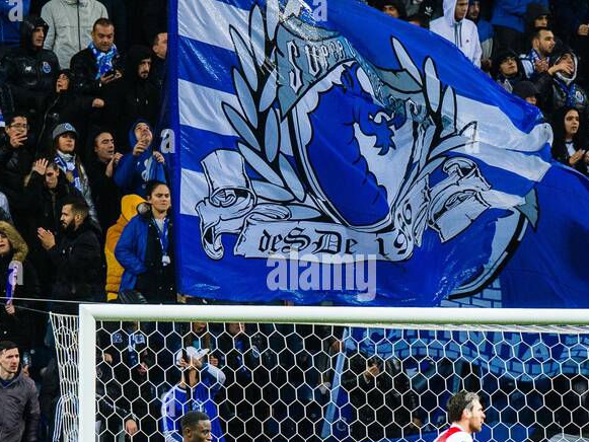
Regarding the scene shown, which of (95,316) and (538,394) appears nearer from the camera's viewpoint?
(95,316)

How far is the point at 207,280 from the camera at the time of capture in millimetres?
11116

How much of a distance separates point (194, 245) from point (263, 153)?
77cm

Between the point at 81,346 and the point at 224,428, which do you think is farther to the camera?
the point at 224,428

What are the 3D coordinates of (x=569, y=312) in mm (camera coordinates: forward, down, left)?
(10519, 535, -1606)

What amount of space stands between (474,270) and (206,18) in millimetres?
2432

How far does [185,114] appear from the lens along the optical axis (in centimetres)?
1110

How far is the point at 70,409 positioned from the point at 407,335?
251 centimetres

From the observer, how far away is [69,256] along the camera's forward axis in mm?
13627

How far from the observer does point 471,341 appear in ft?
43.3

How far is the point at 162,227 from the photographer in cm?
1373

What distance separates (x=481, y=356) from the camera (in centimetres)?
1306

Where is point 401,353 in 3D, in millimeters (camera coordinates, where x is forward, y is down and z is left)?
(12537, 920, -748)

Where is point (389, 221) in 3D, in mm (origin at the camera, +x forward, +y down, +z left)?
(11604, 3, -612)

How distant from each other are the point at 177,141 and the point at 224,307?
1134 mm

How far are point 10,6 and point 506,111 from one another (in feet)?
16.8

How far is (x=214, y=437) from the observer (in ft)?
40.6

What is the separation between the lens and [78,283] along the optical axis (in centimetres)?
1357

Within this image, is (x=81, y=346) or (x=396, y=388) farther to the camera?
(x=396, y=388)

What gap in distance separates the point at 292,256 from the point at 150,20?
4.44 metres

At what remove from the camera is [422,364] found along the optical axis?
42.1ft
